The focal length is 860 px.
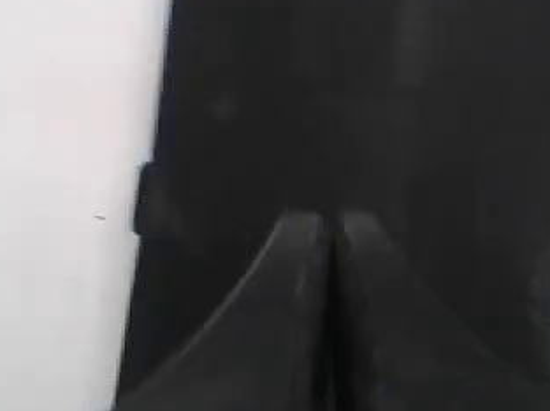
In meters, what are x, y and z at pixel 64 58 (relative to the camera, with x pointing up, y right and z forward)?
(0.073, -0.104, 0.429)

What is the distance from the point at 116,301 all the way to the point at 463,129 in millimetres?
185

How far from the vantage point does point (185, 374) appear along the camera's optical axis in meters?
0.079

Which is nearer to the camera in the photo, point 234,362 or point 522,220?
point 234,362

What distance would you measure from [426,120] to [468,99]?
0.059 feet

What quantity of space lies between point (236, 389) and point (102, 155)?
35.8 cm

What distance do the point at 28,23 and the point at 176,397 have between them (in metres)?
0.393

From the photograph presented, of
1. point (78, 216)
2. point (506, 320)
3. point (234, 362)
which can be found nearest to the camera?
point (234, 362)

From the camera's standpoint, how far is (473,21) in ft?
1.068

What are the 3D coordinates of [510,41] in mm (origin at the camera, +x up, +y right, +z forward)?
(62, 90, 322)

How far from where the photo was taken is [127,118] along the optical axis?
1.376ft

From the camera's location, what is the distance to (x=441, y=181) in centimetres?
32.4

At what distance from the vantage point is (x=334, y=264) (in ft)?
0.341

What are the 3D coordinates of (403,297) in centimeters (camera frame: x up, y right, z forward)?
(-1.0, 1.3, 9.3)

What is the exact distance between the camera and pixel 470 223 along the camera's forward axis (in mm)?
321

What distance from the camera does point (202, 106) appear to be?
34.8 cm

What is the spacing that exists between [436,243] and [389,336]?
0.800ft

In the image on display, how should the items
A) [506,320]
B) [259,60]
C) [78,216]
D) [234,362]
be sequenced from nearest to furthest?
1. [234,362]
2. [506,320]
3. [259,60]
4. [78,216]

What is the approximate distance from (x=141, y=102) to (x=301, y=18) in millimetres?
110

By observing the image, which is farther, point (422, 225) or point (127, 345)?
point (127, 345)

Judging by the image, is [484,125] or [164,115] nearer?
[484,125]

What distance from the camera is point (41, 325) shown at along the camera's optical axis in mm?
421

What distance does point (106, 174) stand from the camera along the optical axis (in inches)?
16.55
